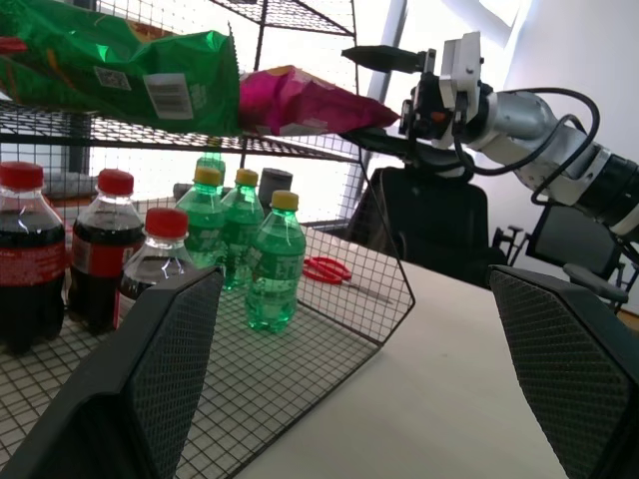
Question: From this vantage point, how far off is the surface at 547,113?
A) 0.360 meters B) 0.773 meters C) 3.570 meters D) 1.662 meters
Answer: A

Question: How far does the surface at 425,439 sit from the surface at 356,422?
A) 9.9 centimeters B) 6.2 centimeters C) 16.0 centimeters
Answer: B

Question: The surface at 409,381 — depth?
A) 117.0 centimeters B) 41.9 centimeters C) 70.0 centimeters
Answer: B

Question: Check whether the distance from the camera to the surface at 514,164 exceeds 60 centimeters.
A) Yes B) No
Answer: B

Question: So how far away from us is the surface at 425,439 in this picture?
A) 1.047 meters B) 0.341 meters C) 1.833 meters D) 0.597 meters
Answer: B

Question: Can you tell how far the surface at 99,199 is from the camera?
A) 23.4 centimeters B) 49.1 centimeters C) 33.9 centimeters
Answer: C

